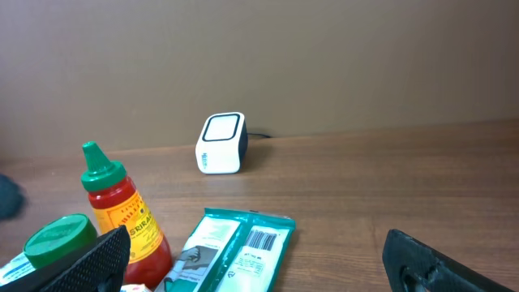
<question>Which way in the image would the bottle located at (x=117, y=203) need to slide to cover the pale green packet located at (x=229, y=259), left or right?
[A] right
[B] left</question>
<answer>A</answer>
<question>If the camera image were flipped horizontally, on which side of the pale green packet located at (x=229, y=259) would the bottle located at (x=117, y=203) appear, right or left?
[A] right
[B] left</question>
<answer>A</answer>
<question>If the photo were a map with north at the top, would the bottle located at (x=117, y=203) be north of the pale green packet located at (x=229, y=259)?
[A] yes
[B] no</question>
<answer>A</answer>
